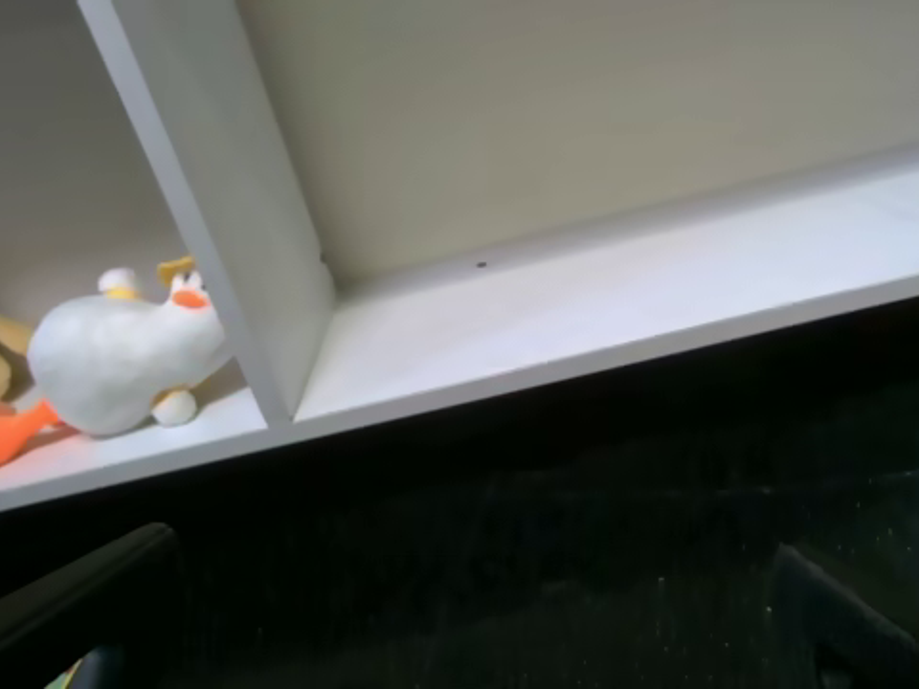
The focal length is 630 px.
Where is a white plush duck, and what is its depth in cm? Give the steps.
Position in the image: (127, 351)
Edges: (71, 302), (103, 436)
Span in pixels = sqrt((103 - 71)**2 + (436 - 302)**2) = 138 px
Physical span ~ 7.4 cm
Distance = focal length * physical span / span in pixels = 630 * 7.4 / 138 = 33.8 cm
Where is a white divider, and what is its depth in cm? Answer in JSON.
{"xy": [173, 44], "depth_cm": 27.7}
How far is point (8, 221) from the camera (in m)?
0.419
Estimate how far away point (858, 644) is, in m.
0.077
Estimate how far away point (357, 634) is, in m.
0.305
